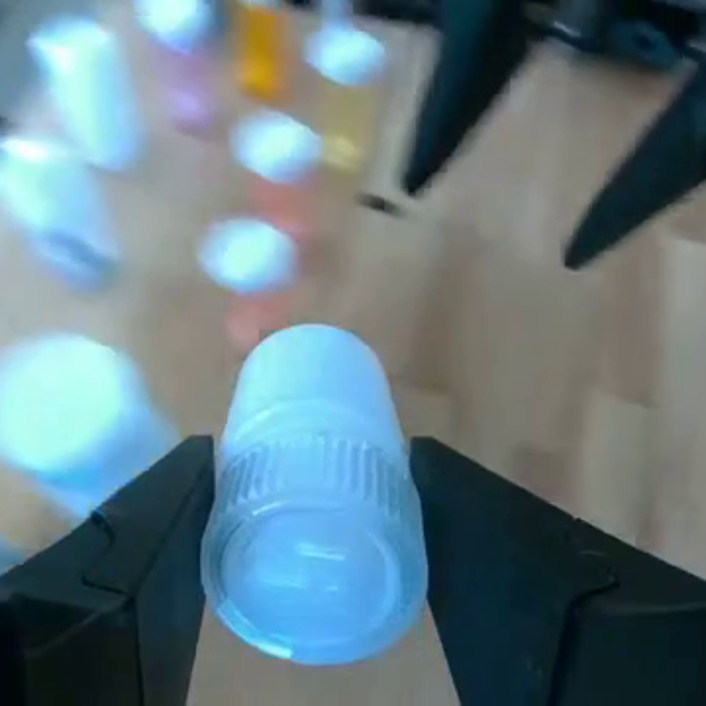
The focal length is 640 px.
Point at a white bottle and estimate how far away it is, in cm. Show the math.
Location: (77, 50)
Opposite edges: (56, 108), (131, 78)
Apparent span = √((131 − 56)² + (108 − 78)²) = 81 px
Actual span ≈ 3.8 cm
Distance from the camera = focal length × actual span ÷ apparent span = 640 × 3.8 ÷ 81 = 30.0 cm
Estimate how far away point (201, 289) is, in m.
0.284
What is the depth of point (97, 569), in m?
0.062
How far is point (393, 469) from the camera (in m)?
0.094
